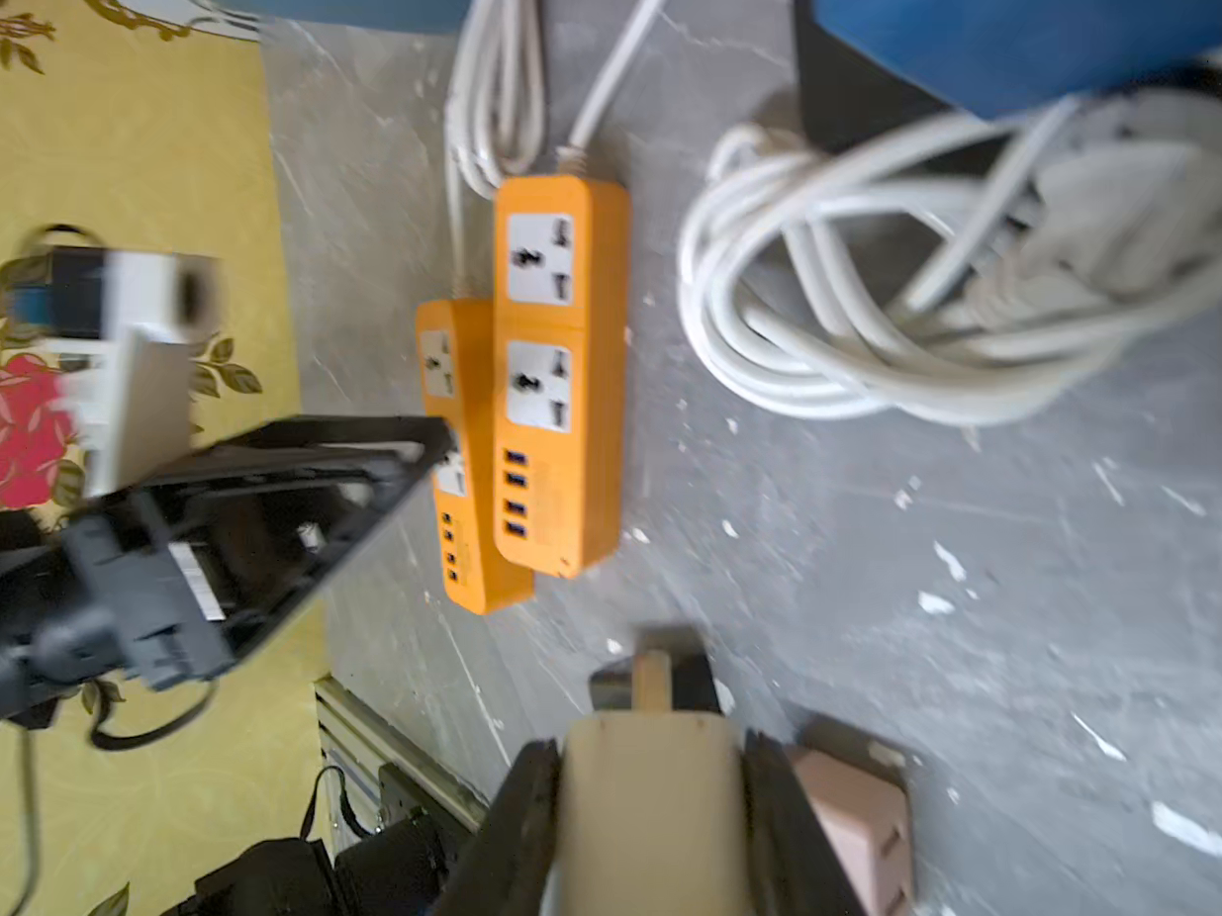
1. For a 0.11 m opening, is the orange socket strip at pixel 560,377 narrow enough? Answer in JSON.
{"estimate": true}
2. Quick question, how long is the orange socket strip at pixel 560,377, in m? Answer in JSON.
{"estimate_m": 0.161}
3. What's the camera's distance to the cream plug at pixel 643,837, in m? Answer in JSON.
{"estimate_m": 0.079}
